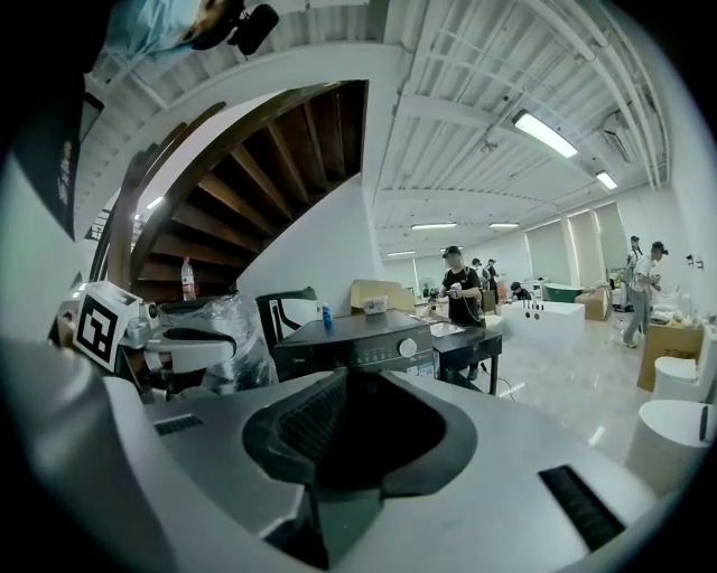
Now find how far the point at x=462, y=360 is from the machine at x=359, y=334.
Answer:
82.1 cm
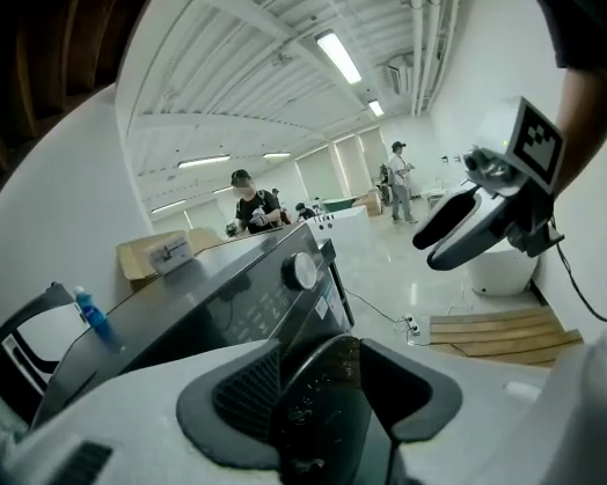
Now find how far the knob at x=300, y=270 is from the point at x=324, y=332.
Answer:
15.2 cm
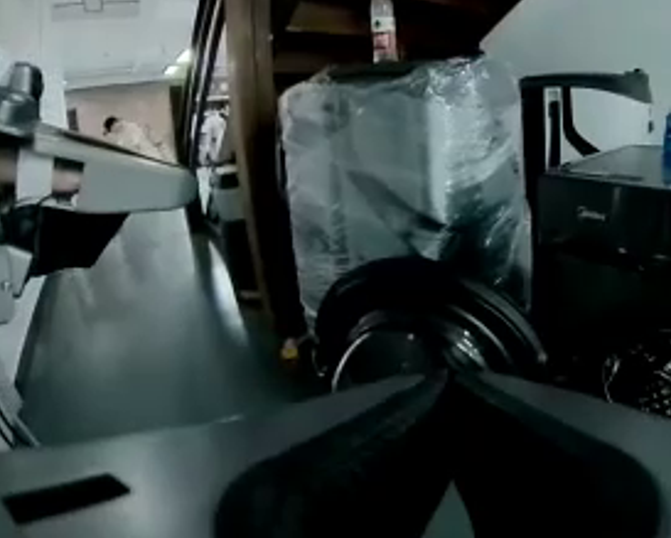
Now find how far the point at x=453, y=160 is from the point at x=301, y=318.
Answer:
114.4 cm
